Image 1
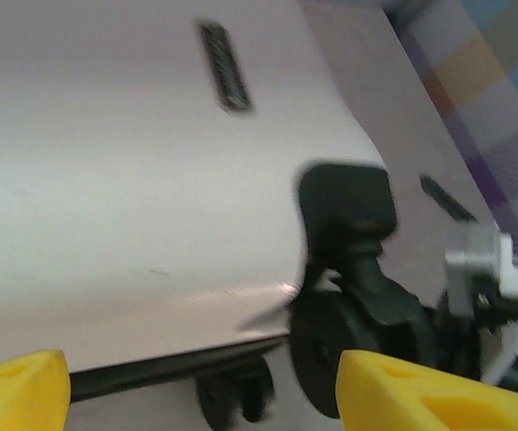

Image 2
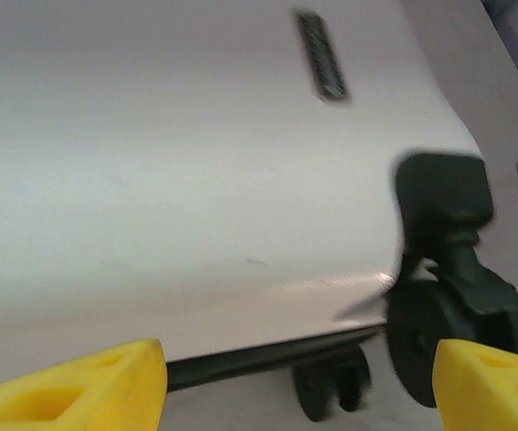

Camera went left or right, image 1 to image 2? Left.
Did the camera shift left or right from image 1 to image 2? Left.
